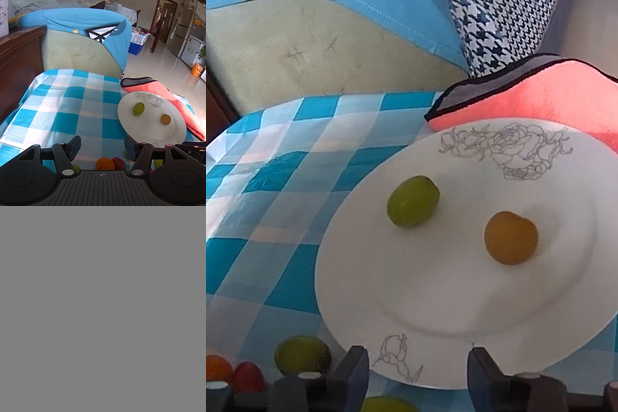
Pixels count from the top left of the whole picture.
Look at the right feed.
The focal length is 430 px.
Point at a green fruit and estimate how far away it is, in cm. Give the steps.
Location: (413, 202)
Edges: (392, 221), (434, 182)
Span in pixels = √((434 − 392)² + (221 − 182)²) = 57 px
True span ≈ 3.7 cm
Depth = focal length × true span ÷ span in pixels = 430 × 3.7 ÷ 57 = 27.9 cm
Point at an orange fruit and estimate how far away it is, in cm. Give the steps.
Location: (509, 237)
Edges: (485, 229), (536, 250)
Span in pixels = √((536 − 485)² + (250 − 229)²) = 55 px
True span ≈ 3.1 cm
Depth = focal length × true span ÷ span in pixels = 430 × 3.1 ÷ 55 = 24.2 cm
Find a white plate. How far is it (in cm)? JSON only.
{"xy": [566, 306], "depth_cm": 20.1}
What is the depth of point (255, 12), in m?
0.392
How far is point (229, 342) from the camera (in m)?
0.276
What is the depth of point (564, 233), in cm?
23.4
